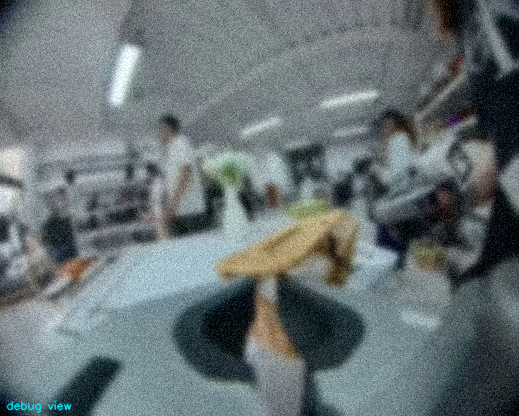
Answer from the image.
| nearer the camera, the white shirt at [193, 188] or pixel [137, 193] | the white shirt at [193, 188] |
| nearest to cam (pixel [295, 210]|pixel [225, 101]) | pixel [295, 210] |
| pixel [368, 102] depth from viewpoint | 2.67 metres |
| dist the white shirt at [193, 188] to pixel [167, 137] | 0.64 metres |
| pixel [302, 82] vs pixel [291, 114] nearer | pixel [302, 82] |
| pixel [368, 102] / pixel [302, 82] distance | 2.16 metres |
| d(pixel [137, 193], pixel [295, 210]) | 3.08 metres |
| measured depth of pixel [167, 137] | 1.15 metres |
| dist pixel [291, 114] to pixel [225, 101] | 1.93 metres |
